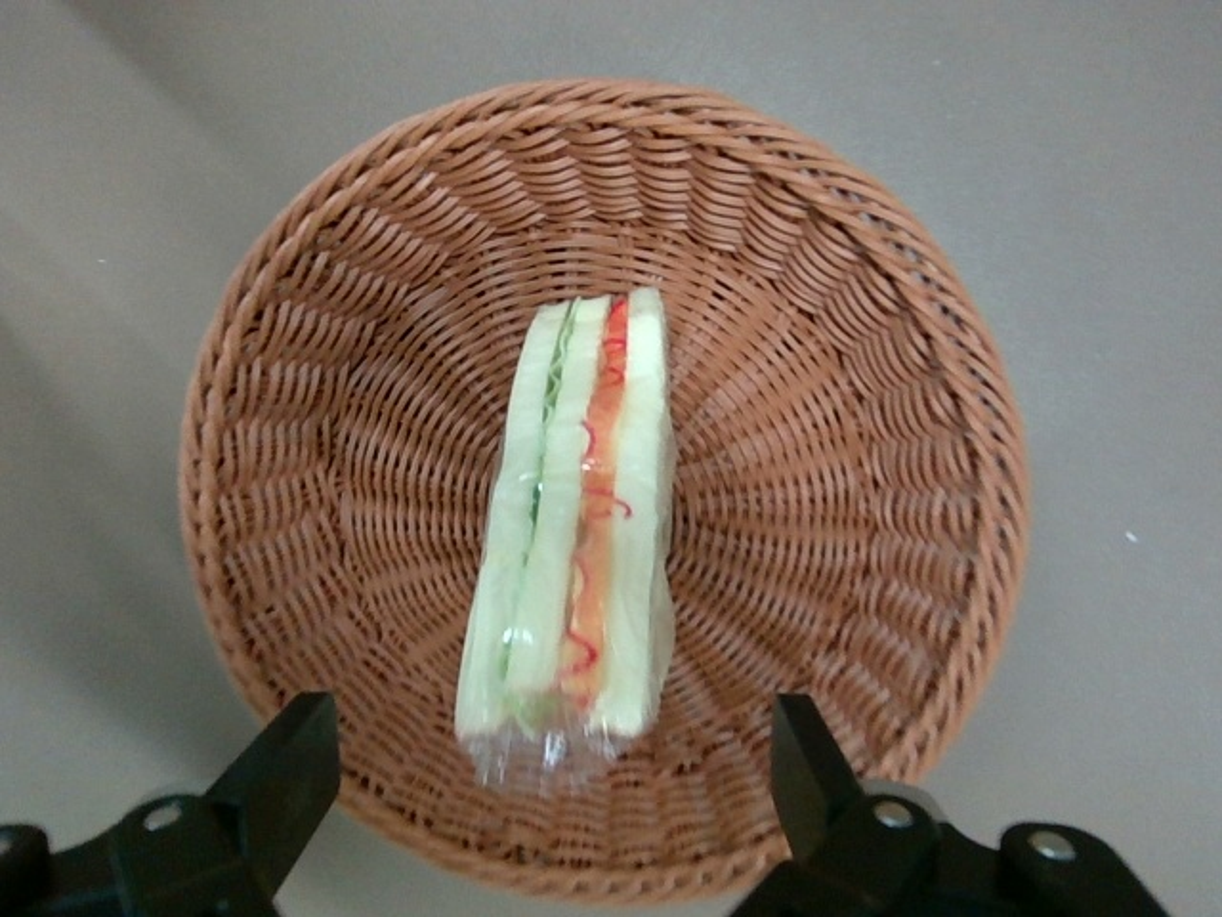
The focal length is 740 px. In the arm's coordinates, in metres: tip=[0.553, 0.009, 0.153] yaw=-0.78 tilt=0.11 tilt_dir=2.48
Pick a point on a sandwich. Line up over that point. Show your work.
Sandwich: at (568, 524)
Where the gripper would land: (579, 654)
Error right in the image ~ -0.006 m
Error up in the image ~ 0.028 m
Image right, in the arm's axes = (cos(yaw), sin(yaw)) = (cos(-0.78), sin(-0.78)) = (0.711, -0.703)
Image up, in the arm's axes = (-sin(yaw), cos(yaw)) = (0.703, 0.711)
Move = error right * image right + error up * image up = -0.006 * (0.711, -0.703) + 0.028 * (0.703, 0.711) = (0.015, 0.024) m
Target = tip + move = (0.553, 0.009) + (0.015, 0.024) = (0.568, 0.033) m
Length of the move = sqrt(0.015**2 + 0.024**2) = 0.028 m
Lined up already (within 0.02 m)? 0.028 >= 0.02, so no
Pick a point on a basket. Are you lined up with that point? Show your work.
Basket: at (344, 384)
Where the gripper would land: (579, 654)
Error right in the image ~ -0.111 m
Error up in the image ~ 0.062 m
Image right, in the arm's axes = (cos(yaw), sin(yaw)) = (cos(-0.78), sin(-0.78)) = (0.711, -0.703)
Image up, in the arm's axes = (-sin(yaw), cos(yaw)) = (0.703, 0.711)
Move = error right * image right + error up * image up = -0.111 * (0.711, -0.703) + 0.062 * (0.703, 0.711) = (-0.035, 0.122) m
Target = tip + move = (0.553, 0.009) + (-0.035, 0.122) = (0.518, 0.131) m
Length of the move = sqrt((-0.035)**2 + 0.122**2) = 0.127 m
Lined up (within 0.02 m)? 0.127 >= 0.02, so no
